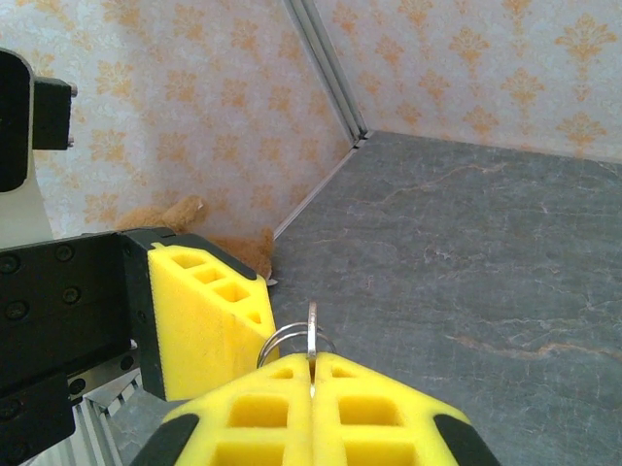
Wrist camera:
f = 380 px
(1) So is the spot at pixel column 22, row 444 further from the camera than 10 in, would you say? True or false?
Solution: False
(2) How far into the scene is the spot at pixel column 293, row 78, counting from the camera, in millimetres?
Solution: 717 mm
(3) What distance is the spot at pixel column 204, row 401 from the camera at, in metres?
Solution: 0.069 m
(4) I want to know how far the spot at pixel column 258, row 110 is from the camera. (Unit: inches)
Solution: 27.2 in
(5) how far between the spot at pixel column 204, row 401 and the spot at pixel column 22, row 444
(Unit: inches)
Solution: 3.9 in
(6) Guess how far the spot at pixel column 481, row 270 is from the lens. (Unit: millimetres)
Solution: 473 mm
